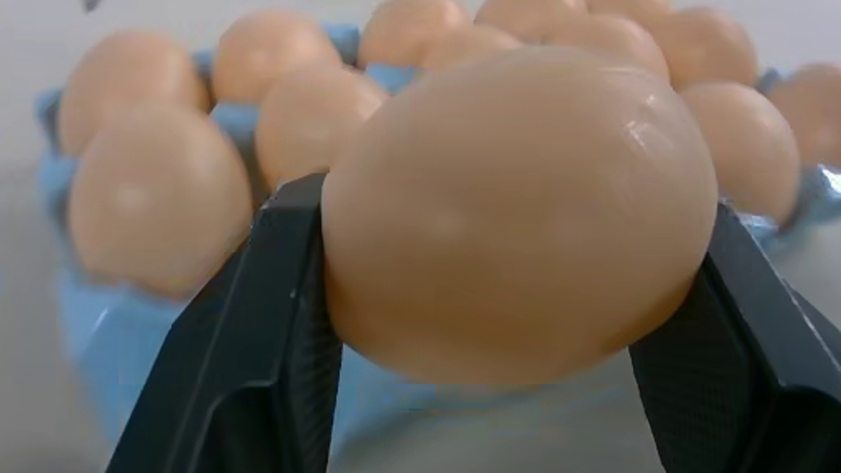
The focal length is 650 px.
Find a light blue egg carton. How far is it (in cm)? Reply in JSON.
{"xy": [114, 327], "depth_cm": 12.6}
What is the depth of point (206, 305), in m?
0.07
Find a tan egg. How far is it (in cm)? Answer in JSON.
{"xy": [518, 211], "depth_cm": 6.7}
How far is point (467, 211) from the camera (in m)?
0.07
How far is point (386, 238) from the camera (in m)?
0.07
